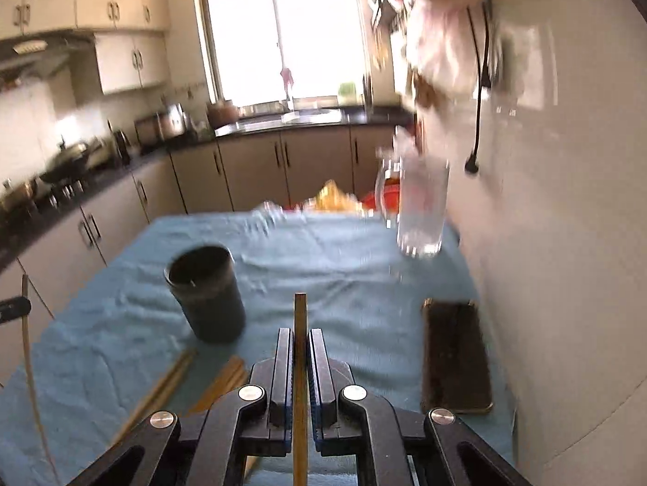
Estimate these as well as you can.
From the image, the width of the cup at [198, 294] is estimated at 7.2 centimeters.
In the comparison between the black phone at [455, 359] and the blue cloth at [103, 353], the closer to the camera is the black phone.
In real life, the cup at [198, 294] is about 12.1 centimeters long.
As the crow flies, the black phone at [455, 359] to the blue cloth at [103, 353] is 47.0 centimeters.
